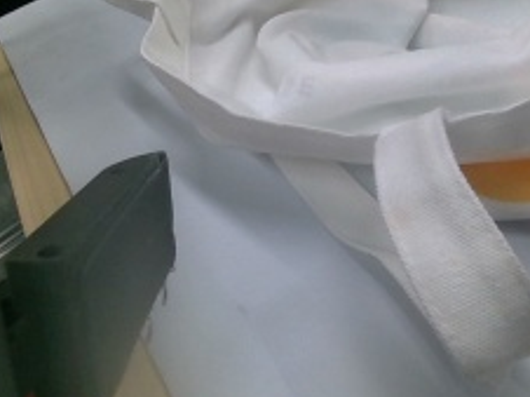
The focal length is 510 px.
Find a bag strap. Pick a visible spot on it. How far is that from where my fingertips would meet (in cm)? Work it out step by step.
Where the fingertips would meet: pixel (360, 177), depth: about 11.2 cm
Bag strap: pixel (425, 229), depth: about 12.4 cm
Forward = object depth - fingertip depth = 12.4 - 11.2 = 1.2 cm
Right of the fingertips: about 1.7 cm
Down from the fingertips: about 1.3 cm
Straight-line distance = sqrt(forward^2 + right^2 + down^2) = sqrt(1.2^2 + 1.7^2 + 1.3^2) = 2.5 cm
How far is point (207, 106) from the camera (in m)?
0.223
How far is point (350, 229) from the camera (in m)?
0.210
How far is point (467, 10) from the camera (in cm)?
29.4
